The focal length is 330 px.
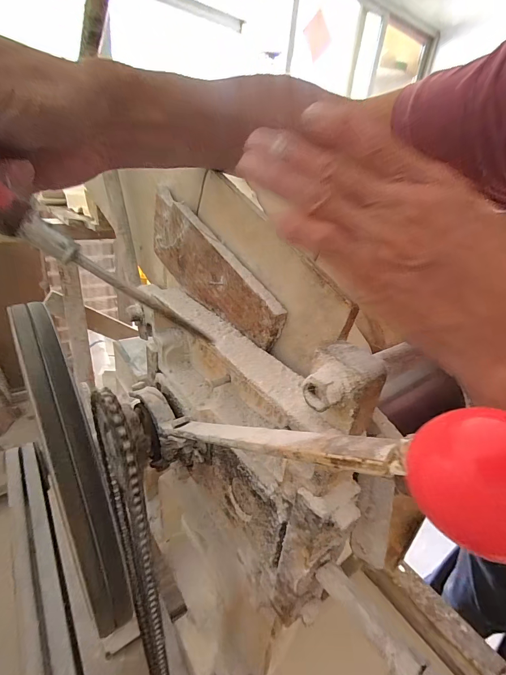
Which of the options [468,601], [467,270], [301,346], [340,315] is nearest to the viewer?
[467,270]

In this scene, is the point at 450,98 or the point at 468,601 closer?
the point at 450,98

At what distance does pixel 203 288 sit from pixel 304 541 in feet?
0.778

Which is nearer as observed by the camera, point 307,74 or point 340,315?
point 340,315

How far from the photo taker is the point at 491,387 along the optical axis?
15.8 centimetres

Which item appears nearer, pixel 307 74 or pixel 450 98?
pixel 450 98

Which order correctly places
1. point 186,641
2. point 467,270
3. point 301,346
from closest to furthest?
point 467,270, point 301,346, point 186,641

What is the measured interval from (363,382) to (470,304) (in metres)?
0.064

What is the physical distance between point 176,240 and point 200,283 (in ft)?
0.191

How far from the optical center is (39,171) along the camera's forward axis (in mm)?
200

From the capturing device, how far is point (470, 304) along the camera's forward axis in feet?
0.527

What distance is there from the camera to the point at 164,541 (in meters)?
0.578

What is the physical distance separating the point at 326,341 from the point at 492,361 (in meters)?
0.105

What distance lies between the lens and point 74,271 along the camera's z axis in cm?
71.9

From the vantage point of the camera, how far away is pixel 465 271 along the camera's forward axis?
0.529 ft

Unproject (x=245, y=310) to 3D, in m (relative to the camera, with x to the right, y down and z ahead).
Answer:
(-0.007, -0.024, 0.289)

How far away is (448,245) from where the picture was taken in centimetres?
16.5

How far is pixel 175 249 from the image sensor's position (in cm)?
36.2

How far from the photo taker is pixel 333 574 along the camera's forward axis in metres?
0.231

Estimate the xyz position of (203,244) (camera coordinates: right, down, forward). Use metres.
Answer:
(-0.047, -0.089, 0.311)

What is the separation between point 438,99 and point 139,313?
1.214 ft

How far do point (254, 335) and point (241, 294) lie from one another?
0.124ft

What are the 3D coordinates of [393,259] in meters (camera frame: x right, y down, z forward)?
(0.075, -0.042, 0.175)
